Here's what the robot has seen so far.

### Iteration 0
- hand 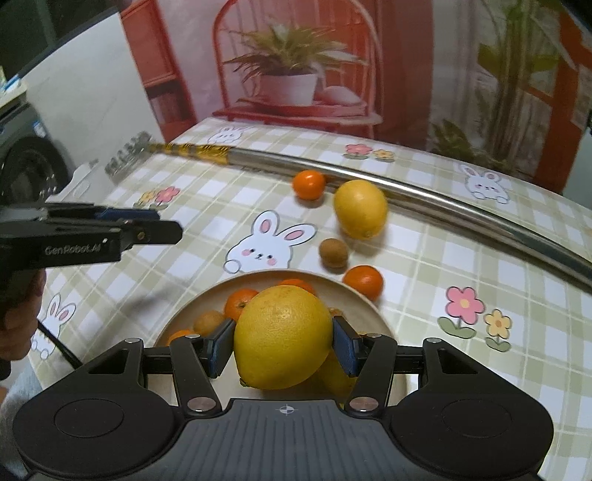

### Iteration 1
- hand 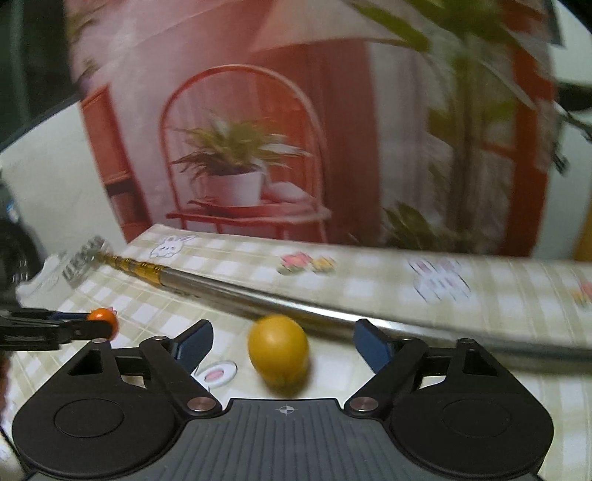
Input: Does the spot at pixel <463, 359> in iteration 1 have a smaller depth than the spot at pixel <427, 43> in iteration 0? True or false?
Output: true
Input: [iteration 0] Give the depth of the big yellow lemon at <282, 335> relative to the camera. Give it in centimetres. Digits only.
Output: 11.5
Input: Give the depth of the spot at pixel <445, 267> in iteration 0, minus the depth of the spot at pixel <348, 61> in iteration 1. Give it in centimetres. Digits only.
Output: -16.1
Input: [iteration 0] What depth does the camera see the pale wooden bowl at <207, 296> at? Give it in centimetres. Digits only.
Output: 24.8
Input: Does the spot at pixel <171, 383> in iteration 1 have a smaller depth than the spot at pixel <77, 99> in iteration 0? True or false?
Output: true
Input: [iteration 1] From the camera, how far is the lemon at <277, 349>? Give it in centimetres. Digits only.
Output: 22.9
